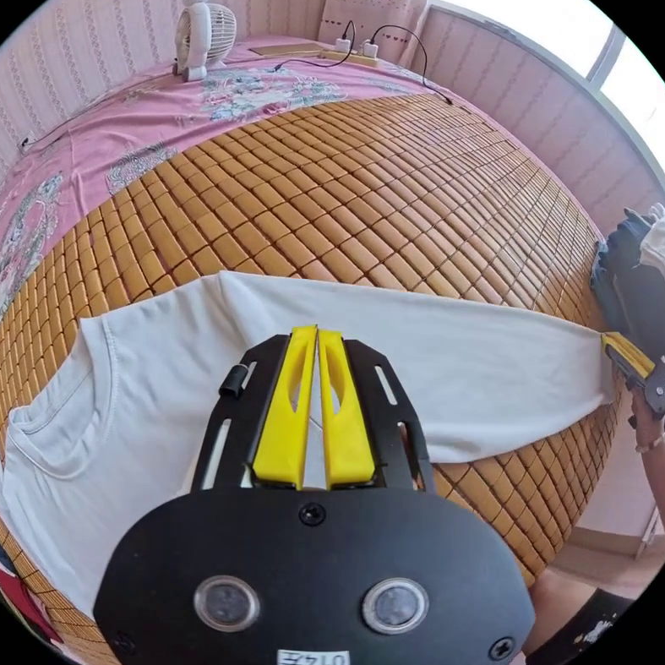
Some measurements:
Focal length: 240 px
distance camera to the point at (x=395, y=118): 43 centimetres
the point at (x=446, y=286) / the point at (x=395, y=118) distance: 48 centimetres
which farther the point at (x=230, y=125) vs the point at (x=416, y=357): the point at (x=230, y=125)
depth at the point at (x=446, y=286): 29 centimetres
